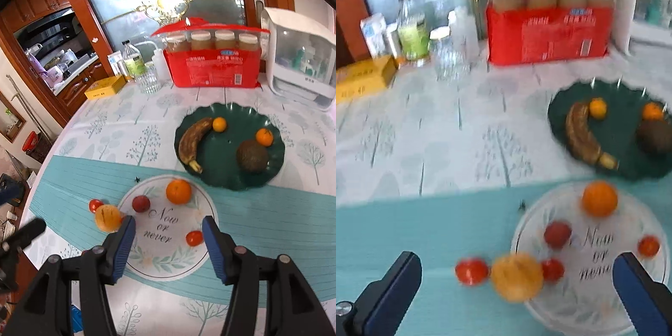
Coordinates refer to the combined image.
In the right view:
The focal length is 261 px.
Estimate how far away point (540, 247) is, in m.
0.307
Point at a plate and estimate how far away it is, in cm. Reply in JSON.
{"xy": [617, 135], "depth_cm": 39.9}
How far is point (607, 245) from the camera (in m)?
0.303
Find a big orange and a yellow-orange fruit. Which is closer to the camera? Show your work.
Big orange: pixel (599, 199), depth ≈ 30.5 cm
Yellow-orange fruit: pixel (516, 276), depth ≈ 23.8 cm
Compare the depths: 23.8 < 30.5
Answer: yellow-orange fruit
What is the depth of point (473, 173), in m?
0.376
